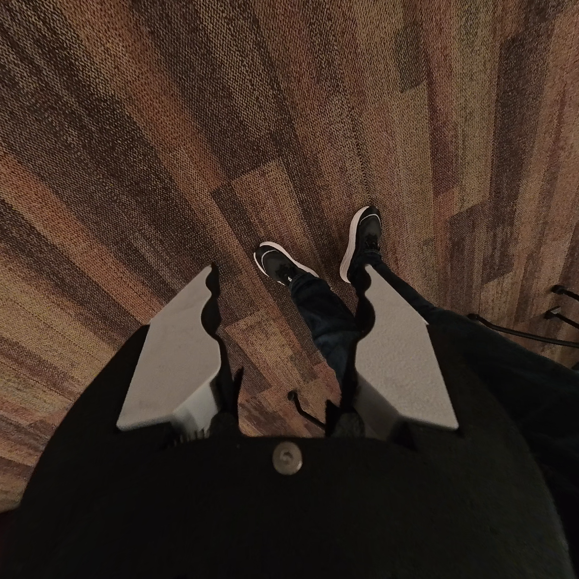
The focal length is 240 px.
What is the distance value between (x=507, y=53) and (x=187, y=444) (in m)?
1.27

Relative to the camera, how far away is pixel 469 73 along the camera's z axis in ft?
2.52

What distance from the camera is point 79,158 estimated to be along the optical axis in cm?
66.4

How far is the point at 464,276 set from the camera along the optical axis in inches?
48.79

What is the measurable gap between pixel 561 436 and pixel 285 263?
73.9 cm

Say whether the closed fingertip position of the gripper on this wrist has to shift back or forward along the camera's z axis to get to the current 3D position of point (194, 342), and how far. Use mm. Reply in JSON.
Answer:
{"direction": "back", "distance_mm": 70}

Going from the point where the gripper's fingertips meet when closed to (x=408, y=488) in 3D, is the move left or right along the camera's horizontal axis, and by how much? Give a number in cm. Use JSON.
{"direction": "right", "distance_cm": 2.2}

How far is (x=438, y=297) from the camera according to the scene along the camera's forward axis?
4.183 feet

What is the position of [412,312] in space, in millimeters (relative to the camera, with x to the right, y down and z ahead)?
(48, 9, 94)

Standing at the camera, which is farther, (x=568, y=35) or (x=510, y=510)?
(x=568, y=35)

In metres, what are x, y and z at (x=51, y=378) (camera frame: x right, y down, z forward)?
(-0.983, 0.367, 1.001)

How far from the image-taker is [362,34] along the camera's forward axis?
66.4cm

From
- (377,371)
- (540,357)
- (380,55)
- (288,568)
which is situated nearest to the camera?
(288,568)

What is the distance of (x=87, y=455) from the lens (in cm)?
5.3

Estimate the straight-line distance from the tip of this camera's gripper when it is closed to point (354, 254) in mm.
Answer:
843

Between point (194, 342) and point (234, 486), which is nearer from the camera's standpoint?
point (234, 486)

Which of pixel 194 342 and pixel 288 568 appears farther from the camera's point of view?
pixel 194 342

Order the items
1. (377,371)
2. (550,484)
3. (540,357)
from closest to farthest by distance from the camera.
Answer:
(377,371) < (550,484) < (540,357)

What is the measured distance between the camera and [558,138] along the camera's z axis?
955mm

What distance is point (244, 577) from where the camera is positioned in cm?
3.6

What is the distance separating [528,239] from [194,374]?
1.68 m

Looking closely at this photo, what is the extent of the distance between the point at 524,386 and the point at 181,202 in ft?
2.95

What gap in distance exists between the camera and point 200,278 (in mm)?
116

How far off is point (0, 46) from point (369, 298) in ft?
3.17

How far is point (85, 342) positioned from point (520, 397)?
1.27 meters

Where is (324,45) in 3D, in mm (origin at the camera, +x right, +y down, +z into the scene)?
(95, -660, 659)

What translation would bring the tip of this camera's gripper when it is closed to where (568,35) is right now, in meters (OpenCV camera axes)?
(0.892, -0.796, 0.624)
